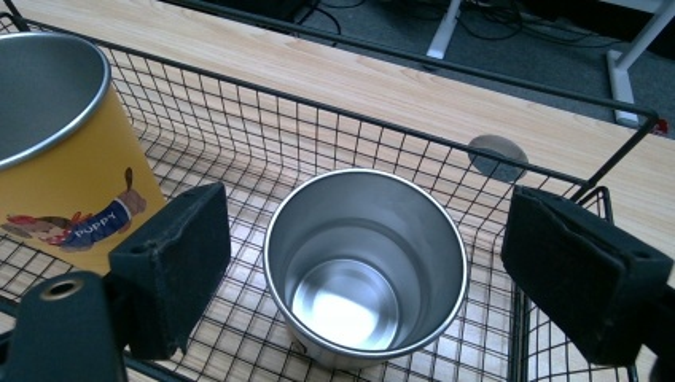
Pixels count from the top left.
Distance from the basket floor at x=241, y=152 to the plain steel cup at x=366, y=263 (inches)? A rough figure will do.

5 inches

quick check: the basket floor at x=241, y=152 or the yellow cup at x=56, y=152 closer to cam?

the yellow cup

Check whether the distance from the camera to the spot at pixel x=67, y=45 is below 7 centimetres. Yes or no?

no

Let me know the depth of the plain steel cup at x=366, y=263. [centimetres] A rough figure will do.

21 centimetres

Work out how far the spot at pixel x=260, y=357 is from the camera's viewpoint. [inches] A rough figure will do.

7 inches

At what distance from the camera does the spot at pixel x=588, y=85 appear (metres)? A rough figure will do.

1.36 metres

